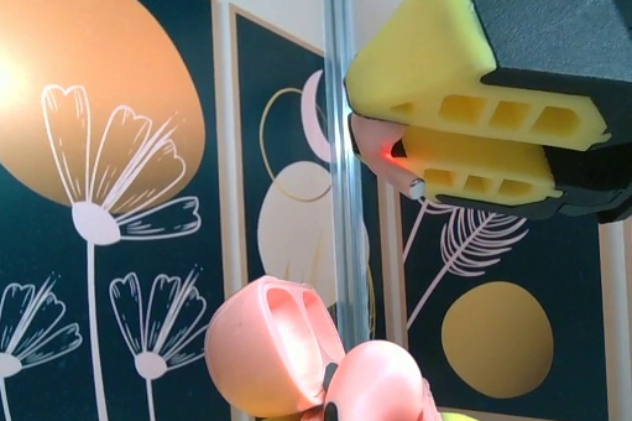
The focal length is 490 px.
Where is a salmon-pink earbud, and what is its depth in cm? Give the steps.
Location: (376, 388)
Endpoints: (328, 386), (423, 386)
Size in pixels = 423 - 328 = 95 px
True size ≈ 1.4 cm
Distance = focal length * true size / size in pixels = 490 * 1.4 / 95 = 7.2 cm
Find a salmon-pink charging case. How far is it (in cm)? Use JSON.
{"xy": [272, 338], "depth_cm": 6.7}
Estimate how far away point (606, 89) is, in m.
0.10
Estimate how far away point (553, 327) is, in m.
0.71
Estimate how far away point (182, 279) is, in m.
0.61
